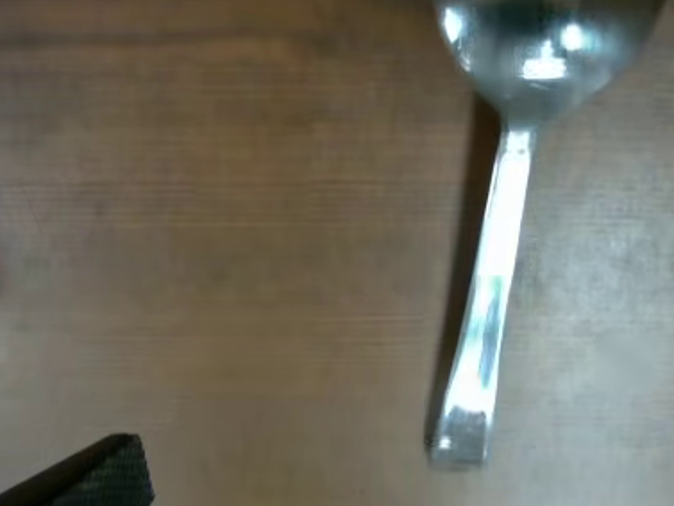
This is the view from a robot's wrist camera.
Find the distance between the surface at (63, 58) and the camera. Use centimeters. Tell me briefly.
About 12.3 cm from the camera.
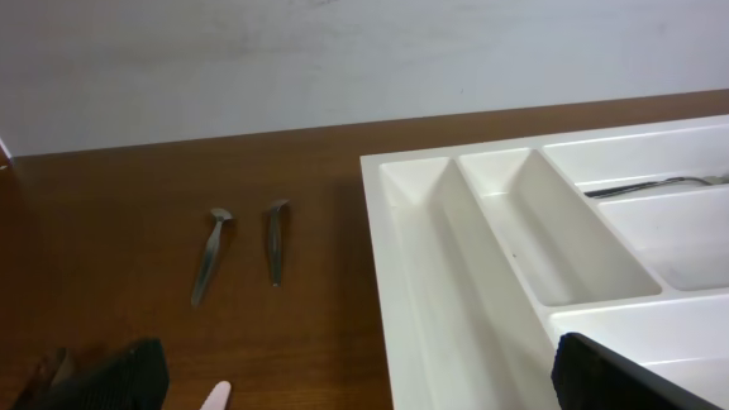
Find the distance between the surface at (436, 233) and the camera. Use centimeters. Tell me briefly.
About 39.4 cm from the camera.
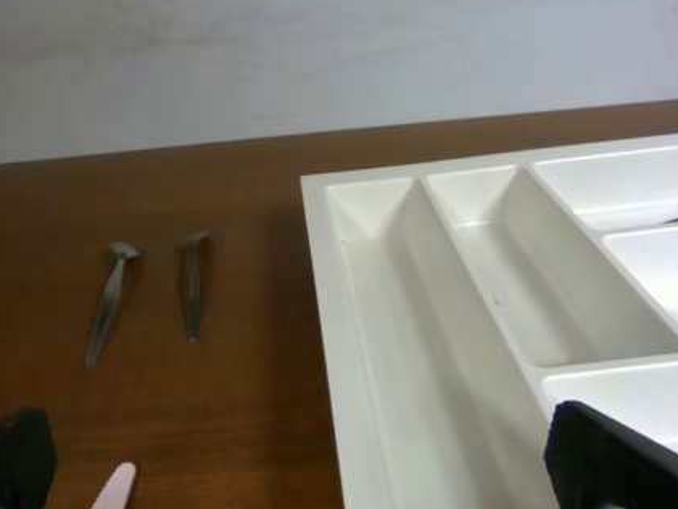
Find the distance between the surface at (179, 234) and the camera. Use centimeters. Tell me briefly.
About 45.1 cm from the camera.
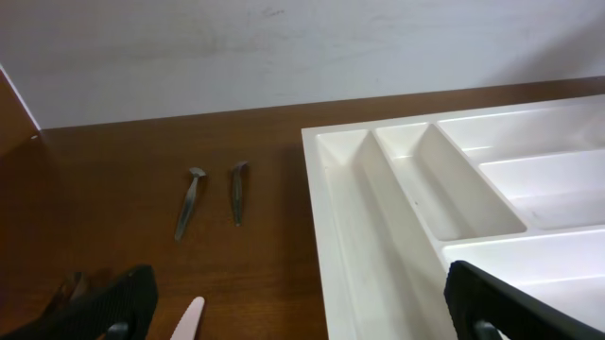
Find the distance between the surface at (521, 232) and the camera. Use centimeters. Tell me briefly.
About 24.6 cm from the camera.
